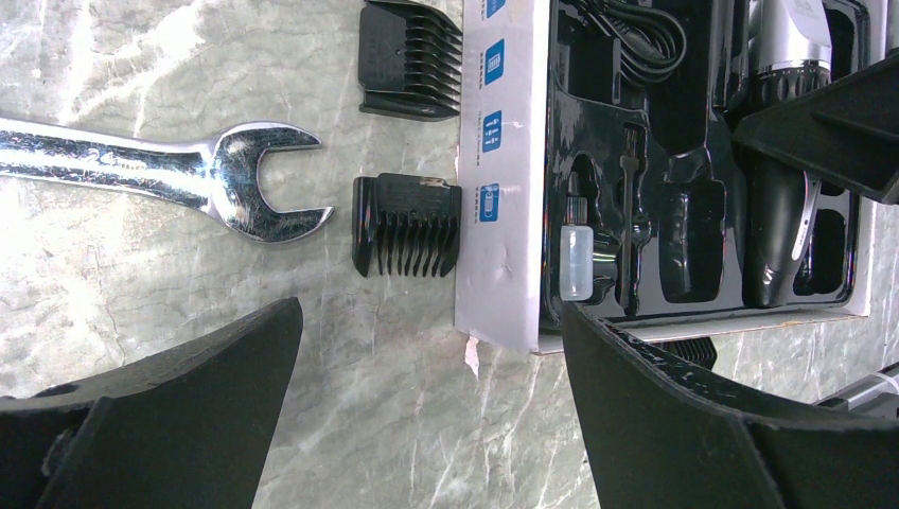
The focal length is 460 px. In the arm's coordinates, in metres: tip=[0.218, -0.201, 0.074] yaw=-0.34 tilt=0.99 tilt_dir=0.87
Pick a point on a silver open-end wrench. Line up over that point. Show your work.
Silver open-end wrench: pixel (200, 174)
Where the gripper would land: (366, 297)
Offset right in the image: about -0.066 m
Offset up in the image: about 0.047 m
Image right, in the arm's axes = (cos(yaw), sin(yaw)) = (cos(-0.34), sin(-0.34)) = (0.943, -0.333)
Image up, in the arm's axes = (-sin(yaw), cos(yaw)) = (0.333, 0.943)
Move = offset right * image right + offset up * image up = -0.066 * (0.943, -0.333) + 0.047 * (0.333, 0.943) = (-0.047, 0.066) m
Target = tip + move = (0.218, -0.201) + (-0.047, 0.066) = (0.171, -0.135) m
Distance to move = sqrt((-0.047)^2 + 0.066^2) = 0.081 m
Lined up to begin with (within 0.02 m)? 0.081 >= 0.02, so no
